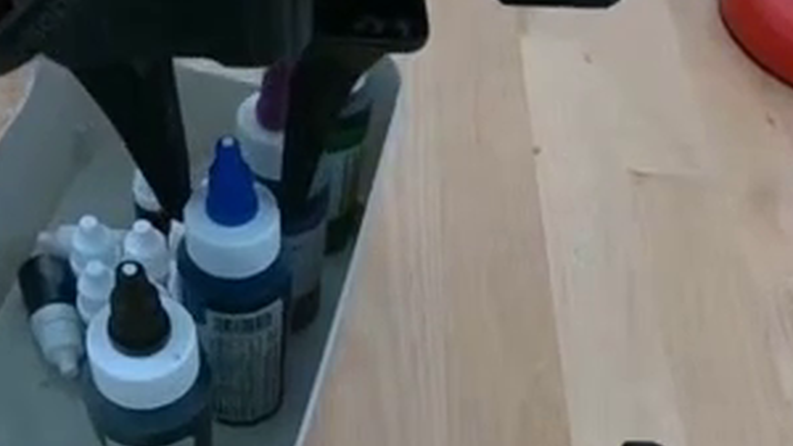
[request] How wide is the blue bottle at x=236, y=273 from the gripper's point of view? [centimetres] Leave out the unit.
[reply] 3
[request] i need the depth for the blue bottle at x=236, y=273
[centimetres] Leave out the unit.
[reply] 24
